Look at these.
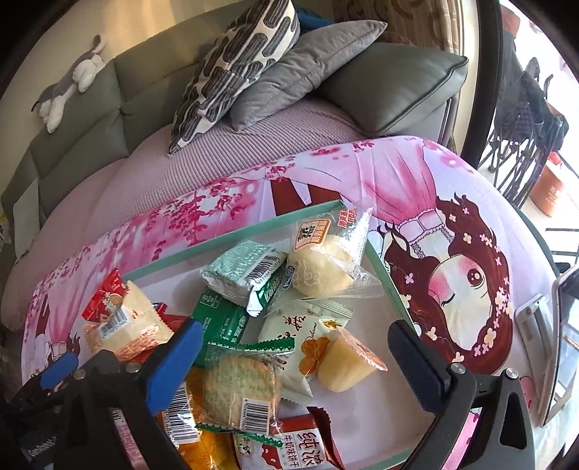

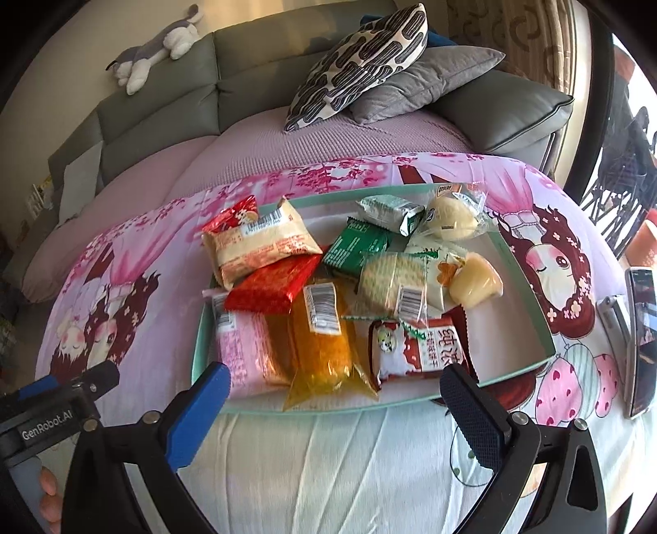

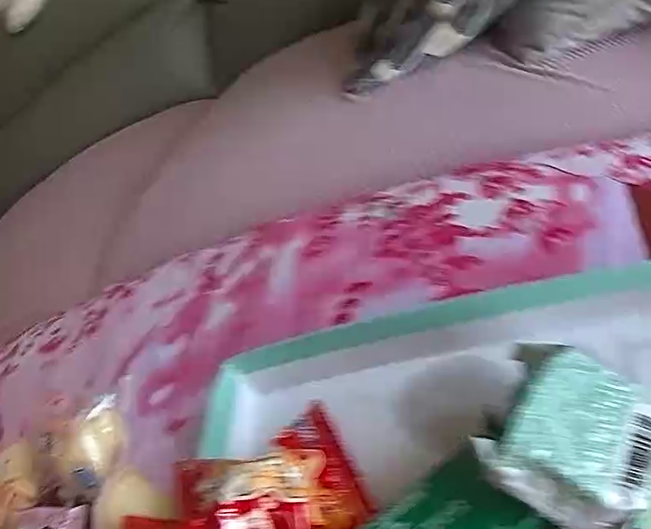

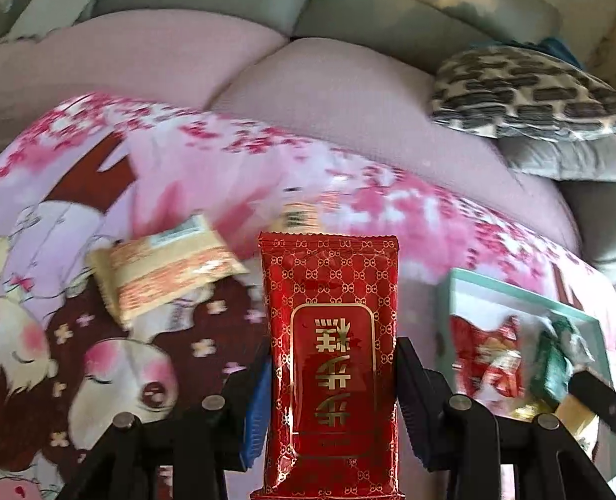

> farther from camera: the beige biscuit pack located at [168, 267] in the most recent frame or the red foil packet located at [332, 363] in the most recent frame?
The beige biscuit pack
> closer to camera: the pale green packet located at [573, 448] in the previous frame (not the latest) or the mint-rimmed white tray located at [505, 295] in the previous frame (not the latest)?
The pale green packet
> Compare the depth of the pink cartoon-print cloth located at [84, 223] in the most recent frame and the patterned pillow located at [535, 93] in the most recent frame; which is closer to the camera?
The pink cartoon-print cloth
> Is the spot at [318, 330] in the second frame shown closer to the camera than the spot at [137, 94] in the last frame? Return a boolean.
True
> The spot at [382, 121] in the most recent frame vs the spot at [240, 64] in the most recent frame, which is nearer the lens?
The spot at [382, 121] in the most recent frame
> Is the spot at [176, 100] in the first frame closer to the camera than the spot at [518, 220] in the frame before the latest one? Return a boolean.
False
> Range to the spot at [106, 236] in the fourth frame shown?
208 millimetres
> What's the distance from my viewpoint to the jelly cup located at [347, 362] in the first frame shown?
129 millimetres
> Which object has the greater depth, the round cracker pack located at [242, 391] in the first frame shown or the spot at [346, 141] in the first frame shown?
The spot at [346, 141] in the first frame shown
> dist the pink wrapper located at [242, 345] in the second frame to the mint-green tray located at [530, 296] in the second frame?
246 millimetres
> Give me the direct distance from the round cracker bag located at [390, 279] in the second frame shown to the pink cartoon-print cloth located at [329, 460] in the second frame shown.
141 millimetres
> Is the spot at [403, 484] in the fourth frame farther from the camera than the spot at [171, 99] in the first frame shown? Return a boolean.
False
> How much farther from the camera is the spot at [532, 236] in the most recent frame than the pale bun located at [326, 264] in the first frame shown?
224 millimetres
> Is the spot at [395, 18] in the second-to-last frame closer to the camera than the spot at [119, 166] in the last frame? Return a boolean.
False
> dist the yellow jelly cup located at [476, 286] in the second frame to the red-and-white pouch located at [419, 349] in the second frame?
75 millimetres
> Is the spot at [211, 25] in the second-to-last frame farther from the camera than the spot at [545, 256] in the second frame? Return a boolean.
True
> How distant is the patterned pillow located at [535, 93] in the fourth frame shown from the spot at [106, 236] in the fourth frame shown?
624 millimetres
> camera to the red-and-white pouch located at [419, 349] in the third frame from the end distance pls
169 millimetres
